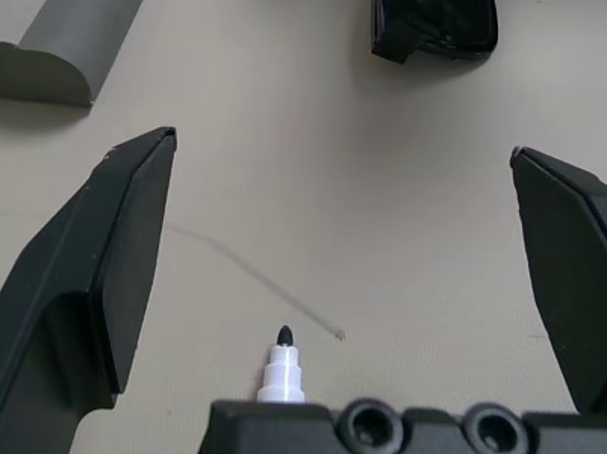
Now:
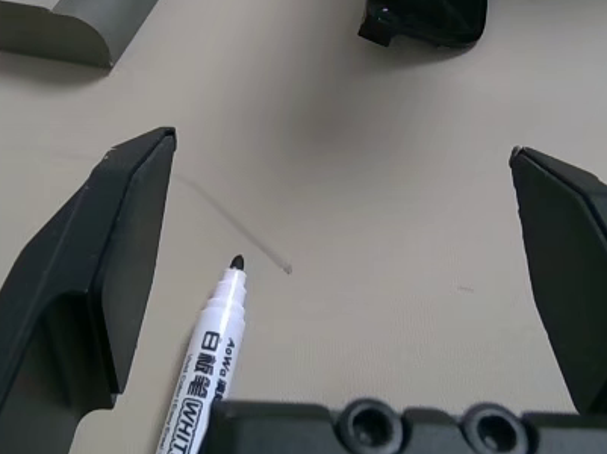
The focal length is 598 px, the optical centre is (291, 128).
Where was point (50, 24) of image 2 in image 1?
[16, 61]
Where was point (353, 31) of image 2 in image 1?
[363, 48]
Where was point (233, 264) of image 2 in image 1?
[281, 338]
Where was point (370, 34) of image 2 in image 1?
[385, 51]
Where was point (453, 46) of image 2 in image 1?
[469, 58]
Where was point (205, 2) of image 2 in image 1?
[187, 21]
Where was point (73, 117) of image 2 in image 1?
[54, 169]
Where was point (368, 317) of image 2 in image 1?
[437, 382]
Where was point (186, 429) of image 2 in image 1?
out of view
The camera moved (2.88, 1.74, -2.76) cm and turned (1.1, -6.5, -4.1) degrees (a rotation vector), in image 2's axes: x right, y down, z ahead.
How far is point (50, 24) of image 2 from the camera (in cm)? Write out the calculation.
In image 1: (16, 61)
Lens distortion: small
With the camera's turn undone = (16, 61) rotated by (-1.1, 6.5, 4.1) degrees = (100, 59)
Shift in x = 100 - 50 = 50 px
Pixels from centre = 100 - 291 = -191 px
Depth = (focal length * move right - pixels from centre * move ahead) / shift = (598 * 2.88 - (-191) * (-2.76)) / 50 = (1722.24 - 527.16) / 50 = 1195.08 / 50 = 23.9 cm
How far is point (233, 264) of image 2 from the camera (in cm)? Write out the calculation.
In image 1: (281, 338)
Lens distortion: small
With the camera's turn undone = (281, 338) rotated by (-1.1, 6.5, 4.1) degrees = (334, 353)
Shift in x = 334 - 233 = 101 px
Pixels from centre = 334 - 291 = 43 px
Depth = (focal length * move right - pixels from centre * move ahead) / shift = (598 * 2.88 - 43 * (-2.76)) / 101 = (1722.24 - (-118.68)) / 101 = 1840.92 / 101 = 18.2 cm
